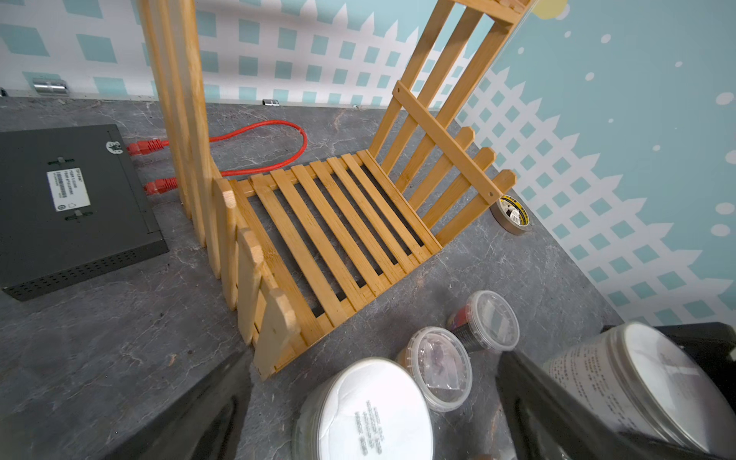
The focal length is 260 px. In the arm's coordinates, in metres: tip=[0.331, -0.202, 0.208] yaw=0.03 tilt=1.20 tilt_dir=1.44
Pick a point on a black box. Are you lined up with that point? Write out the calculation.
Black box: pixel (80, 225)
Spot straight below the gripper: (310, 407)
Gap right in the picture ≈ -0.212 m
Gap up in the picture ≈ 0.122 m
Picture right, in the arm's axes = (cos(yaw), sin(yaw)) = (cos(0.03), sin(0.03)) = (1.000, 0.030)
Picture up, in the arm's axes = (-sin(yaw), cos(yaw)) = (-0.030, 1.000)
Move = gap right * picture right + gap up * picture up = -0.212 * (1.000, 0.030) + 0.122 * (-0.030, 1.000) = (-0.216, 0.116) m
Goal = tip + move = (0.331, -0.202) + (-0.216, 0.116) = (0.115, -0.086) m
Distance to move = sqrt((-0.216)^2 + 0.116^2) = 0.245 m
Lined up (within 0.02 m)? 0.245 >= 0.02, so no
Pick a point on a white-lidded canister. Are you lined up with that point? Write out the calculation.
White-lidded canister: pixel (364, 416)
Spot straight below the gripper: (310, 407)
Gap right in the picture ≈ 0.033 m
Gap up in the picture ≈ -0.006 m
Picture right, in the arm's axes = (cos(yaw), sin(yaw)) = (cos(0.03), sin(0.03)) = (1.000, 0.030)
Picture up, in the arm's axes = (-sin(yaw), cos(yaw)) = (-0.030, 1.000)
Move = gap right * picture right + gap up * picture up = 0.033 * (1.000, 0.030) + (-0.006) * (-0.030, 1.000) = (0.033, -0.005) m
Goal = tip + move = (0.331, -0.202) + (0.033, -0.005) = (0.364, -0.207) m
Distance to move = sqrt(0.033^2 + (-0.005)^2) = 0.033 m
Lined up (within 0.02 m)? 0.033 >= 0.02, so no
